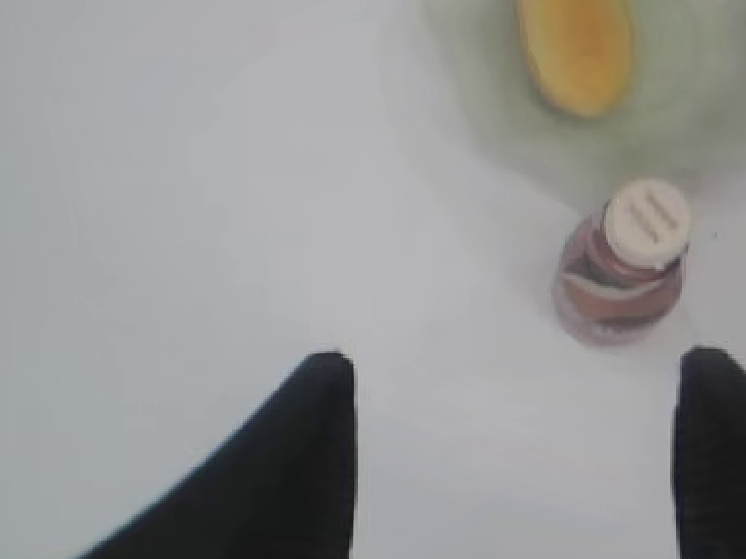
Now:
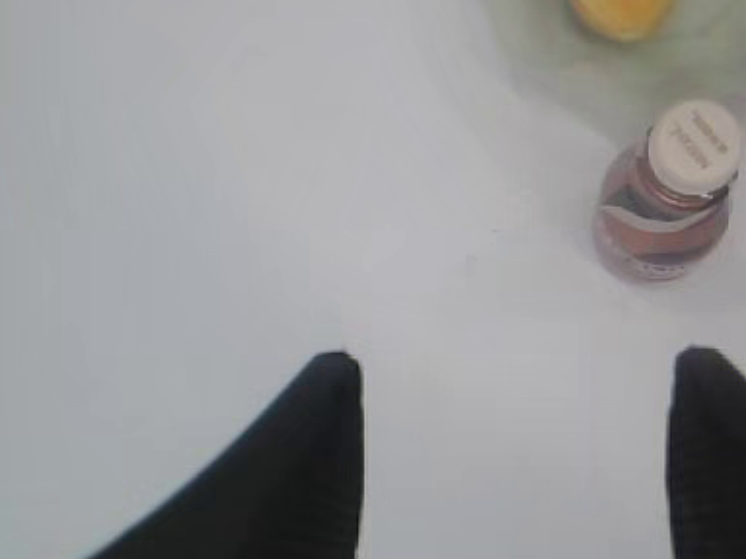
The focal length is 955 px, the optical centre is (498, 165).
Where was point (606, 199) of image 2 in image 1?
[566, 267]
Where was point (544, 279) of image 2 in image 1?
[508, 344]
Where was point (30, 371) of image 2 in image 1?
[0, 434]
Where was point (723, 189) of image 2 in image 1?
[675, 261]
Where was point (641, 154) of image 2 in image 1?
[598, 227]
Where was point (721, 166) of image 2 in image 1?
[672, 241]
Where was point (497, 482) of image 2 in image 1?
[460, 544]
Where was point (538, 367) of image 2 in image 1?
[501, 430]
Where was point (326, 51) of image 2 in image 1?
[300, 122]
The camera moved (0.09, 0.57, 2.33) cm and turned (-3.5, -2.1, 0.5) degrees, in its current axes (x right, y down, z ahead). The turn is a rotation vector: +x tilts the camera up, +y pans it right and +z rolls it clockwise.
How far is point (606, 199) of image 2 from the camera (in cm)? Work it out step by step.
Match in image 1: (566, 267)
Lens distortion: small
Corrected for the turn = (566, 267) rotated by (3.5, 2.1, -0.5) degrees = (602, 208)
Parallax in y = 208 - 199 = 9 px, too small to triangulate
Estimated depth ≈ 41.1 cm
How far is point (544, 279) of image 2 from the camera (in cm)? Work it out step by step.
Match in image 1: (508, 344)
Lens distortion: small
Corrected for the turn = (508, 344) rotated by (3.5, 2.1, -0.5) degrees = (544, 284)
Parallax in y = 284 - 279 = 5 px, too small to triangulate
Estimated depth ≈ 48.6 cm
